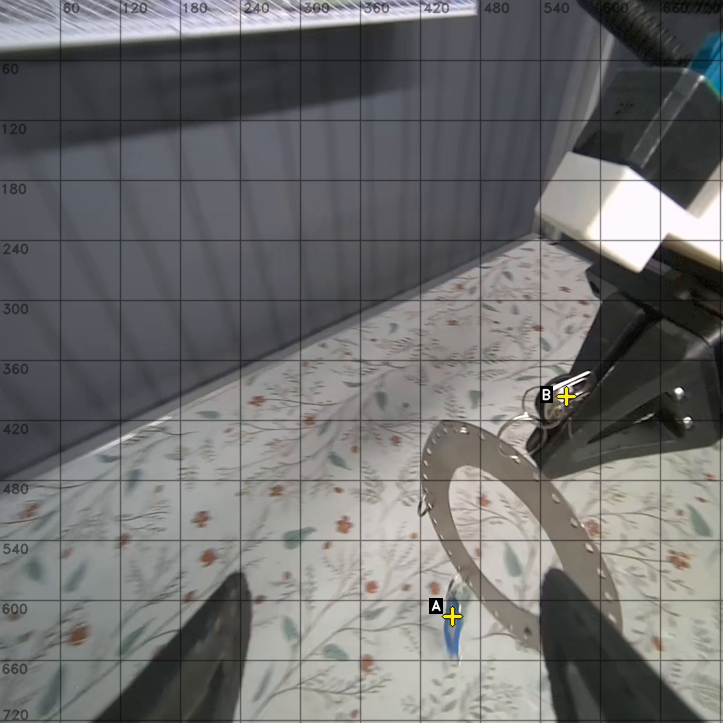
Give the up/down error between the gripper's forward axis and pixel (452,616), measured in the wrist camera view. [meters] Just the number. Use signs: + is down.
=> +0.235
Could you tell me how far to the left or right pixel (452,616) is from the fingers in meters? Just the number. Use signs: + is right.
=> +0.050
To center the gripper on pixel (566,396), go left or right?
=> right
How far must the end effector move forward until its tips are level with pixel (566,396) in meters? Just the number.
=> 0.089
